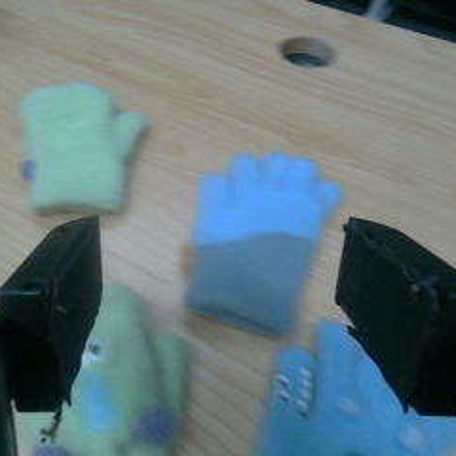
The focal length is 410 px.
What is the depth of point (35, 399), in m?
0.07
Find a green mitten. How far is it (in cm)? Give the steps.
Position in the image: (80, 135)
Edges: (27, 148), (133, 148)
Size in the image = 133 - 27 = 106 px
Actual size ≈ 7.1 cm
Depth = focal length · actual size / size in the image = 410 · 7.1 / 106 = 27.5 cm
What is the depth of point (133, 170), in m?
0.29
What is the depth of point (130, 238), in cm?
25.5
